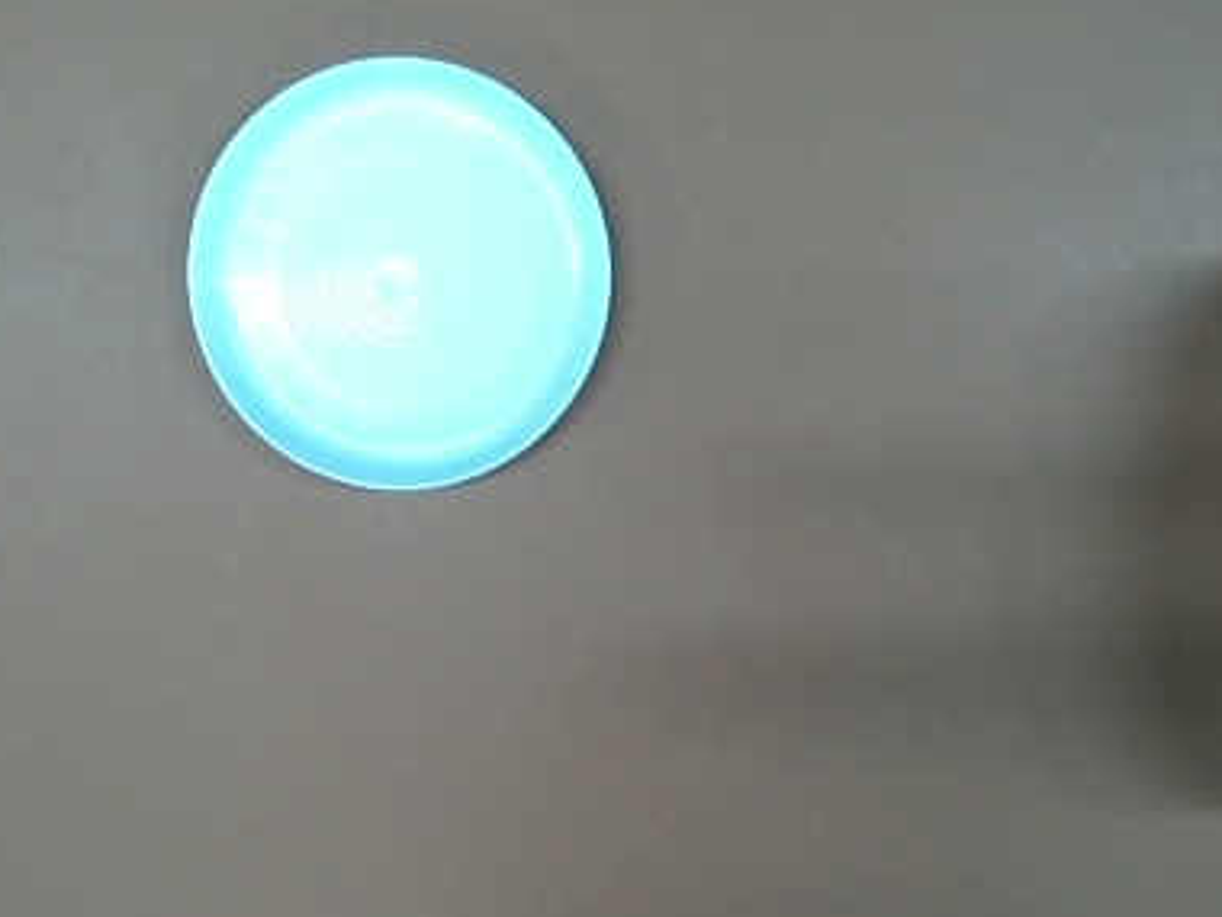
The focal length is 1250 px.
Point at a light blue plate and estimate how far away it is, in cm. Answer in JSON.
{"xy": [397, 271], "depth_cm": 55.5}
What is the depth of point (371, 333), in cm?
55.9
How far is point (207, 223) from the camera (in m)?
0.543
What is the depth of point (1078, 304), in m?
0.556
